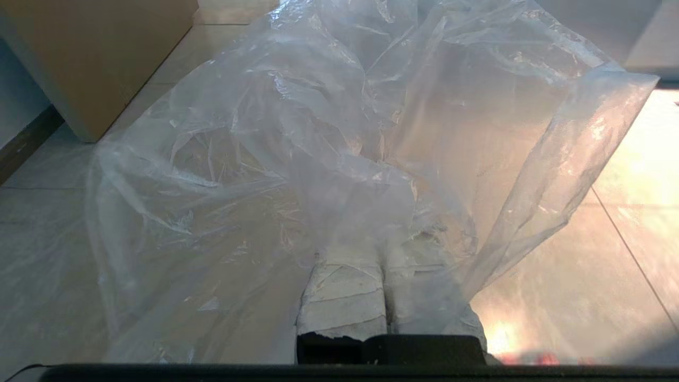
- Depth-wise, how much farther is the spot at pixel column 94, row 127 than the spot at pixel column 653, row 227 (inches)? A rough figure will do. Just the number.
= 10
- How far from the camera would you say the spot at pixel column 586, row 207 is (inches)? A rough figure will do. Just the number.
= 37
- Measure the straight-line distance from the spot at pixel column 570, row 242 to the spot at pixel column 57, row 254. Give it in inches. A rough figure will do. Just the number.
= 51
- Next: depth of the spot at pixel column 30, row 162 minus depth of the spot at pixel column 57, row 254. Give it in inches. A rough figure will do. Just the number.
= 9
- Which has more distance from the camera: the spot at pixel column 570, row 242 or the spot at pixel column 89, row 130?
= spot at pixel column 89, row 130
